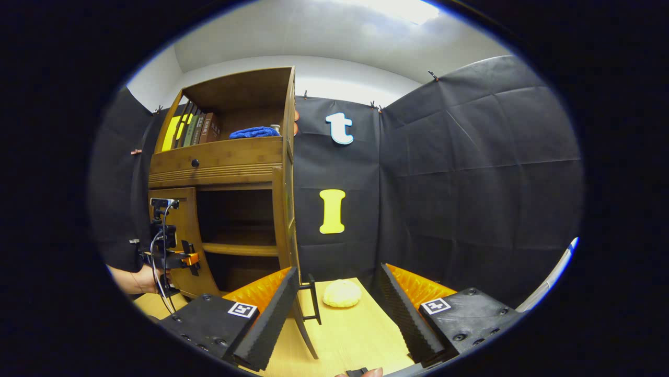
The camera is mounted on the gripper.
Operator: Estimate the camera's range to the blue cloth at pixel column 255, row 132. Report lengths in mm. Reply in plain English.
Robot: I'd estimate 500 mm.
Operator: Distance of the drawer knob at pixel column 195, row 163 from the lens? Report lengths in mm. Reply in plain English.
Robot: Roughly 361 mm from the viewpoint.
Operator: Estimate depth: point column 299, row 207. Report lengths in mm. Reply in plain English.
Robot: Point column 299, row 207 sits about 952 mm away.
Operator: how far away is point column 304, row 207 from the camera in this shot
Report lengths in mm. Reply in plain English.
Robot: 964 mm.
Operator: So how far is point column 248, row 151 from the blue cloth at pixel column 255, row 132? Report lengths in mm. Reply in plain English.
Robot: Roughly 130 mm in a straight line.
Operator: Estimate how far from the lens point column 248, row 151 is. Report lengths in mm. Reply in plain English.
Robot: Maybe 423 mm.
